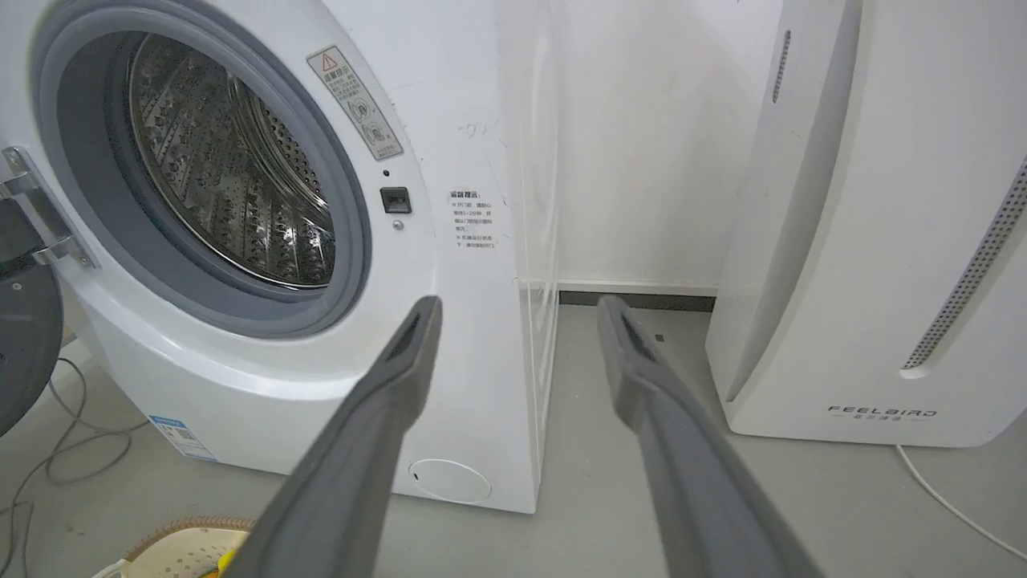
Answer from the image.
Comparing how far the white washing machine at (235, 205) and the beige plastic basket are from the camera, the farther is the white washing machine.
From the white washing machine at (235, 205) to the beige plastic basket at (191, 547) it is 45.5 cm.
